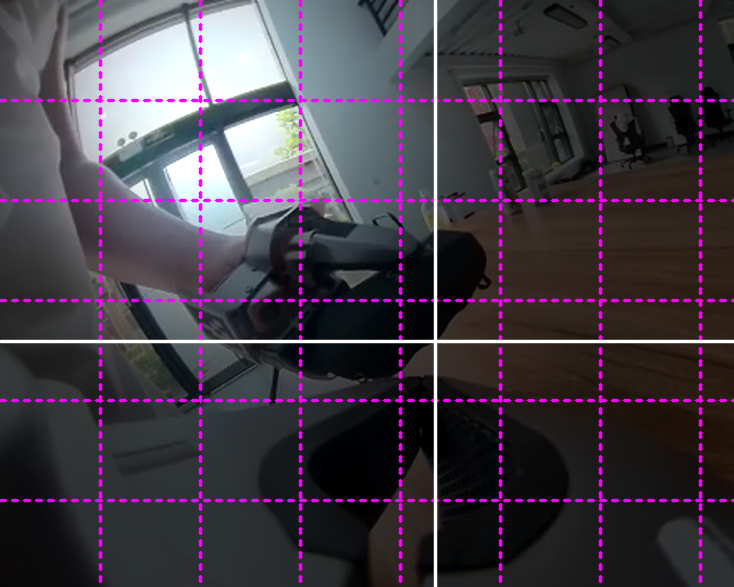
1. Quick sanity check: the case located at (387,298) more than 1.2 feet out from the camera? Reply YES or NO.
NO.
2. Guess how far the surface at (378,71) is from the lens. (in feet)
Approx. 7.7 feet.
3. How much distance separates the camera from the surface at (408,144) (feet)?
Approx. 8.6 feet.
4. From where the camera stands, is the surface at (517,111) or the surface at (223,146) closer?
The surface at (223,146).
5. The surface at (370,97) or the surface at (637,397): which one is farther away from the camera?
The surface at (370,97).
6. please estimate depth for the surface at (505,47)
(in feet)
Approx. 7.5 feet.
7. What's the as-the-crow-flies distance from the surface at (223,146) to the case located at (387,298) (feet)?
Approx. 10.5 feet.
